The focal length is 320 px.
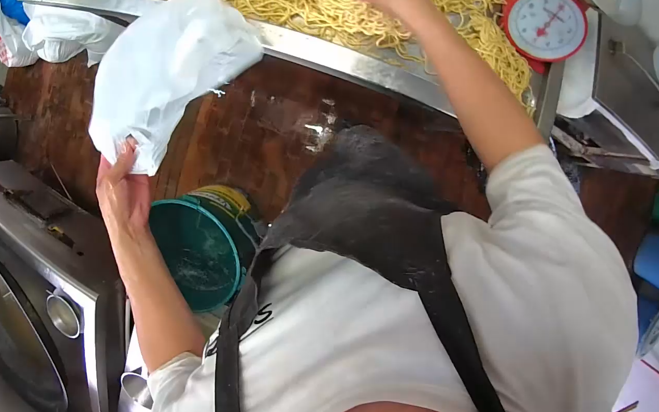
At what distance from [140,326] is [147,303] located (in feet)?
0.152

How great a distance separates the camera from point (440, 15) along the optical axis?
0.349m

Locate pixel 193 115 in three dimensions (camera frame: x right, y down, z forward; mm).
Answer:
(-672, -437, 1432)

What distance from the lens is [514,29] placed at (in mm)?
569

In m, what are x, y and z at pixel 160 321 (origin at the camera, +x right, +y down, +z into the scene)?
(-0.228, 0.167, 0.378)

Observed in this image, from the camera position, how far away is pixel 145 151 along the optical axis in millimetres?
373

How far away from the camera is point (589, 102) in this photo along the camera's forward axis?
2.150ft

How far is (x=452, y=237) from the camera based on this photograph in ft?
0.831

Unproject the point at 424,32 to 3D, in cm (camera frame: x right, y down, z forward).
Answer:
(12.5, -21.6, 35.2)

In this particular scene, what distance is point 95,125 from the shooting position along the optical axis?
0.371m

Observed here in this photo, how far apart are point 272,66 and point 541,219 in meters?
1.356

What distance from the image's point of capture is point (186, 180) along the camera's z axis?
1502 millimetres

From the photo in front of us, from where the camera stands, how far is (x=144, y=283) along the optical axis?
1.220 feet

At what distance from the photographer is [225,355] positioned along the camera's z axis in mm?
242
